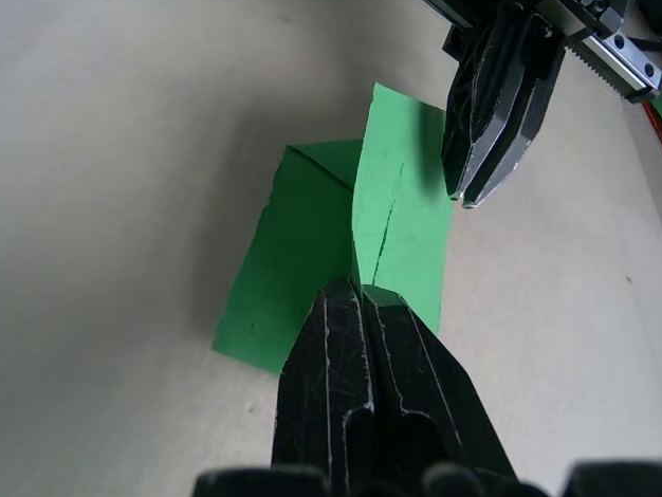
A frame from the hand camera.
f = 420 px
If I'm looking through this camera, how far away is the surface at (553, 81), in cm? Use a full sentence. The range from the camera to the surface at (553, 81) is 15.1 cm.
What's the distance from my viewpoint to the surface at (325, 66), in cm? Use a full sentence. From the lens, the surface at (325, 66) is about 15.7 cm away.
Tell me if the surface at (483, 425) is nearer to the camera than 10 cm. yes
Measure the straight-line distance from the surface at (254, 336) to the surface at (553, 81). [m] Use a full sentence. The actual distance between the surface at (254, 336) and the surface at (553, 81) is close to 0.139 m.
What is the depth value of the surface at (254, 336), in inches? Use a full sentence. Looking through the camera, the surface at (254, 336) is about 4.2 in away.
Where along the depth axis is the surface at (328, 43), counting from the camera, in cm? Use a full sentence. The z-distance from the camera to the surface at (328, 43) is 16.4 cm.
